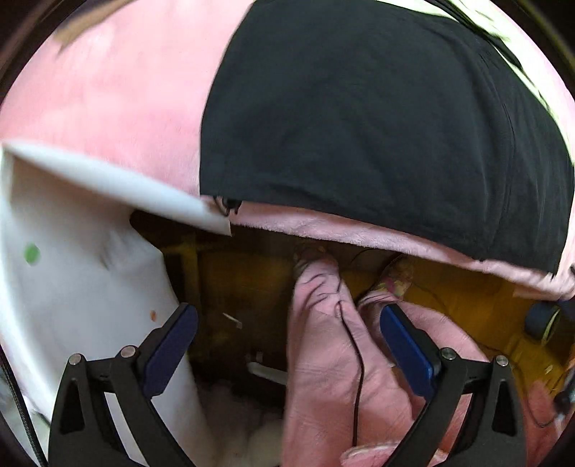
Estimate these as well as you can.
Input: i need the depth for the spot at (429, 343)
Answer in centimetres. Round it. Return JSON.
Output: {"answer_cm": 7}
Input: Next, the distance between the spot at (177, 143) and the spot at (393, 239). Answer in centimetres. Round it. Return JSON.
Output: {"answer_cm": 20}
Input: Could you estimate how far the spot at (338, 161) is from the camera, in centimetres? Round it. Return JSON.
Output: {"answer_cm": 15}
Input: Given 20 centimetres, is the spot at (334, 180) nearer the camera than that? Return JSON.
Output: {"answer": true}
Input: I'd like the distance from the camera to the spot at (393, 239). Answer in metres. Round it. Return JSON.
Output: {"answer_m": 0.18}
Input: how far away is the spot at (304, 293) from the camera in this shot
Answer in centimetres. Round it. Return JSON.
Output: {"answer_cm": 45}
